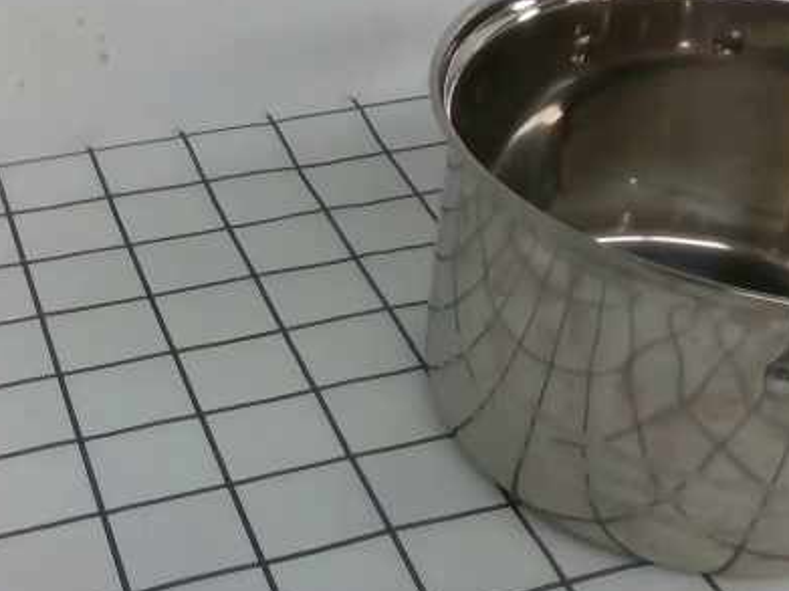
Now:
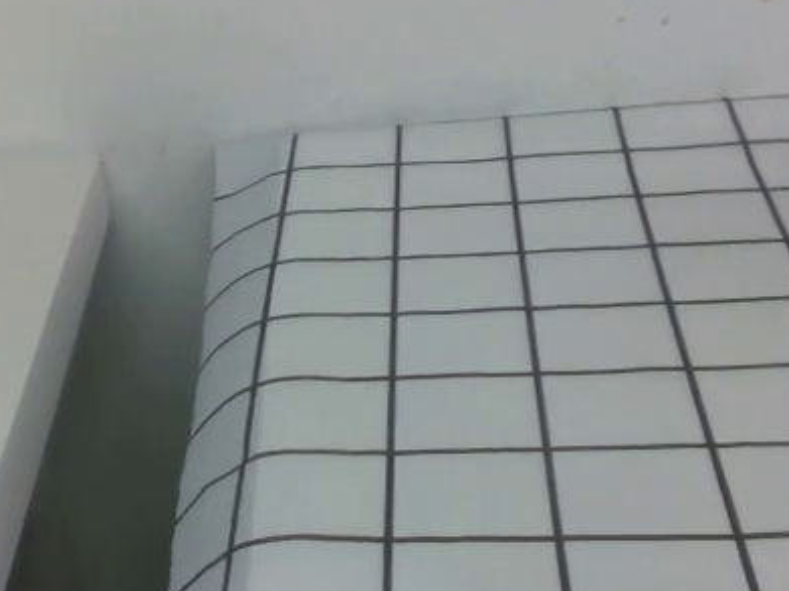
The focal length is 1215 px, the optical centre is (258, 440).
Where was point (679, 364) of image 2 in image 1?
[75, 436]
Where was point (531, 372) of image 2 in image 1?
out of view
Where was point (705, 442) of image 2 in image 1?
[99, 510]
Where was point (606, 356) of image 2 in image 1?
[12, 437]
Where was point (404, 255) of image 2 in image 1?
out of view
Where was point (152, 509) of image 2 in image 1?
out of view
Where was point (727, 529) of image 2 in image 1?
[121, 590]
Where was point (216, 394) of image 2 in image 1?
out of view
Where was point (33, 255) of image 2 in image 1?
out of view
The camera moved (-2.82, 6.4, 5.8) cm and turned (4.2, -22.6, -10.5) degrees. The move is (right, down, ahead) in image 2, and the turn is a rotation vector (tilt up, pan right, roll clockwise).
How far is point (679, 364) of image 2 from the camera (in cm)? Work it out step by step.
Same point in image 1: (75, 436)
Lens distortion: small
Corrected for the turn = (75, 436) rotated by (-4.2, 22.6, 10.5) degrees = (555, 538)
Shift in y = 538 - 364 = 174 px
Pixels from centre = 538 - 440 = 98 px
Depth = (focal length × move down - pixels from centre × move ahead) / shift = (1215 × 6.4 - 98 × 5.8) / 174 = (7776 - 568.4) / 174 = 7207.6 / 174 = 41.4 cm
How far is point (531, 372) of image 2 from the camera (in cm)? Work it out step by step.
Same point in image 1: out of view, so can't triangulate
Depth ≈ 41.9 cm
